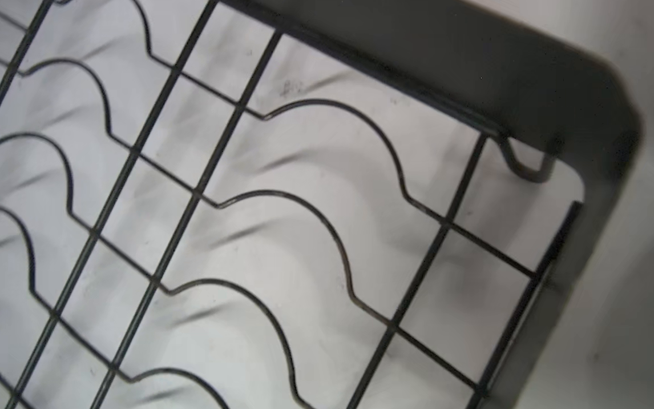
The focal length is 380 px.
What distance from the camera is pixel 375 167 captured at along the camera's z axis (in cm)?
15.0

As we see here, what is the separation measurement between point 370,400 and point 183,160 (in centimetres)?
12.0

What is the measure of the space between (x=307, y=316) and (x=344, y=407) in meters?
0.04

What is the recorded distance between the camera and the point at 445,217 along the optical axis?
137 mm

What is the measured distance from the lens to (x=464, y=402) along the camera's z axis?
4.94 inches

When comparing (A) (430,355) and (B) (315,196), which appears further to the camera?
(B) (315,196)

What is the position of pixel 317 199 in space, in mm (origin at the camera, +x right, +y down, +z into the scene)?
(-2, -1, 156)

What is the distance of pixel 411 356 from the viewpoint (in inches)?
5.30

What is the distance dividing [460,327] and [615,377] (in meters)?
0.05

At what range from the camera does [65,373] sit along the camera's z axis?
0.618 ft

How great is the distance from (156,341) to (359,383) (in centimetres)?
8.7

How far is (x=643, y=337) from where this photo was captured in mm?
105

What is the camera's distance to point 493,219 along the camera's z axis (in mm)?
131

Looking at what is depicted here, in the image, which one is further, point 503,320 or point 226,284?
point 226,284

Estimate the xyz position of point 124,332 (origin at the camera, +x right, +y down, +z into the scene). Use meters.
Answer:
(-0.082, 0.051, 0.179)

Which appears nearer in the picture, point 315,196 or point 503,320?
point 503,320

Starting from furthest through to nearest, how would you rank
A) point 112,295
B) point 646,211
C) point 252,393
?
point 112,295
point 252,393
point 646,211

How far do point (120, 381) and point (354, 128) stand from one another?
5.46 inches

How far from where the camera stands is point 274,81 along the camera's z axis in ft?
0.56

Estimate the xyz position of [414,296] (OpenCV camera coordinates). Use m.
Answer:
(0.033, 0.032, 0.137)

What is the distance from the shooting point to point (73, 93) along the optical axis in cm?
21.0

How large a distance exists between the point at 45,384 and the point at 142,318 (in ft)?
0.19

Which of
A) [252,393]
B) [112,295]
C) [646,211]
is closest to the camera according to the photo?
[646,211]
